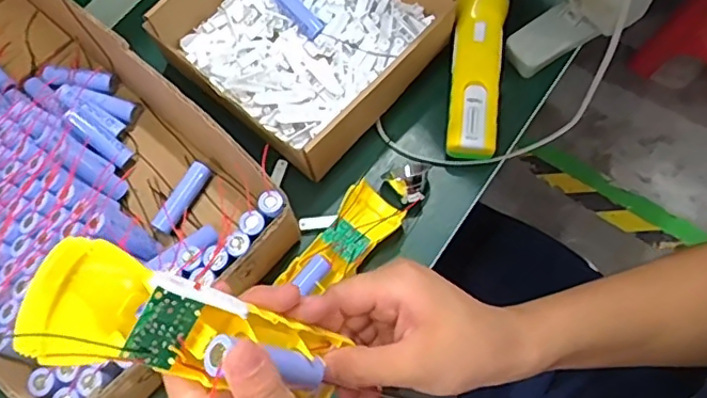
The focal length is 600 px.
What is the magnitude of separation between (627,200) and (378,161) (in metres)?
0.992

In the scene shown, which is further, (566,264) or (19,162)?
(566,264)

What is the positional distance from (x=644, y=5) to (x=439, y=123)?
203mm

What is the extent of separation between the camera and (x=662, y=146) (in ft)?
4.577

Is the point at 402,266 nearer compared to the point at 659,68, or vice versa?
the point at 402,266

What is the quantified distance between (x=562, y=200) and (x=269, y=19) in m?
0.952

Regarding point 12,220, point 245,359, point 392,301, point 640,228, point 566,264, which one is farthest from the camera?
point 640,228

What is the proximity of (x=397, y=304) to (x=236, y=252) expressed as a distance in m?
0.156

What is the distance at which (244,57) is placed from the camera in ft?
1.859

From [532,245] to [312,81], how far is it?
31.3cm

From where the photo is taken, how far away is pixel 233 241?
0.444 metres

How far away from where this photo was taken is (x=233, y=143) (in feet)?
1.553

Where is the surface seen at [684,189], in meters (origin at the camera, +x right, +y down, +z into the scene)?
(0.749, -0.023, 1.356)

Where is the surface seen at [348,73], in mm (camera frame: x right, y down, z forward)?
(-5, -117, 550)

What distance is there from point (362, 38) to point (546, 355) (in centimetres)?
33.1

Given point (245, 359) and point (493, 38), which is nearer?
point (245, 359)

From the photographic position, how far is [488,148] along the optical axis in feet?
1.680

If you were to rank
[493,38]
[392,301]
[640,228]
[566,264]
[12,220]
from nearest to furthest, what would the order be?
[392,301]
[12,220]
[493,38]
[566,264]
[640,228]

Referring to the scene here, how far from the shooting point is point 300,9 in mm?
577

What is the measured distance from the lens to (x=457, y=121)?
1.707 ft

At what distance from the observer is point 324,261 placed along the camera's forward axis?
47.8 centimetres

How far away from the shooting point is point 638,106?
1416mm

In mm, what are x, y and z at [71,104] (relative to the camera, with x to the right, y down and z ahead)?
(-250, -84, 530)
